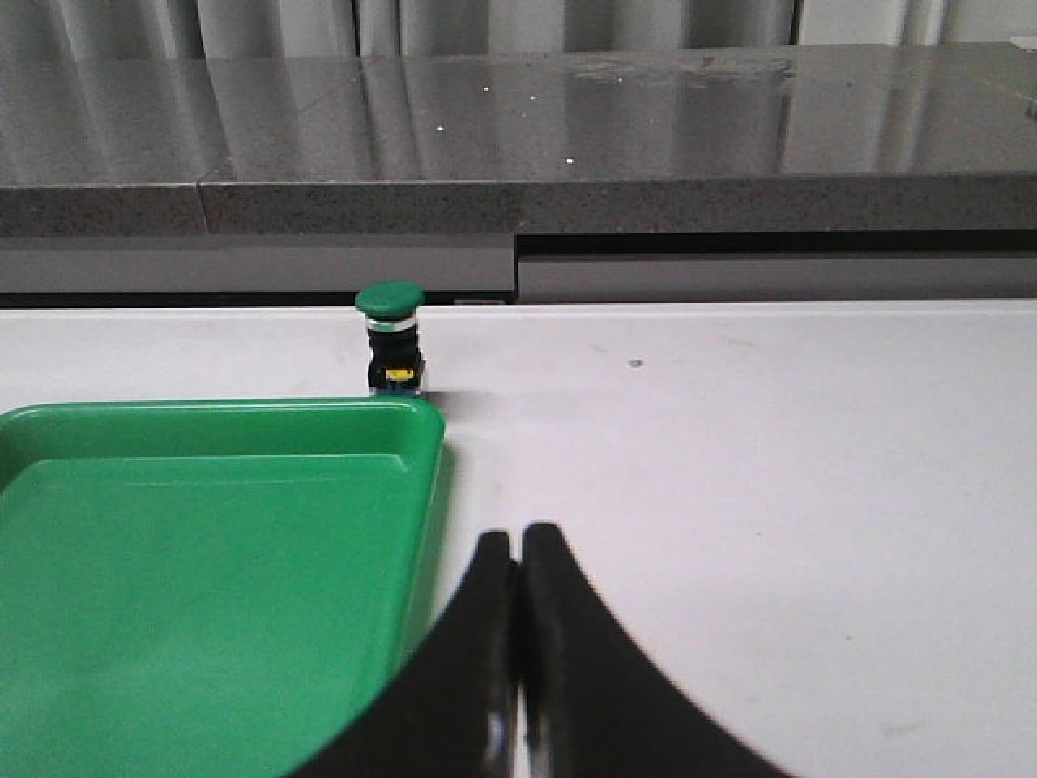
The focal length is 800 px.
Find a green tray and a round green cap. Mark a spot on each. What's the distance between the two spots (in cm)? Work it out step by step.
Green tray: at (211, 559), depth: about 37.3 cm
Round green cap: at (394, 299), depth: about 44.0 cm
Difference across the image: about 14.8 cm
Depth difference = 44.0 - 37.3 = 6.7 cm
Distance = sqrt(difference across the image^2 + depth difference^2) = sqrt(14.8^2 + 6.7^2) = 16.2 cm
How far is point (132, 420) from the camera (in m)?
0.44
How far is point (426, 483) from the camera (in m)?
0.38
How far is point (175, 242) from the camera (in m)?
0.60
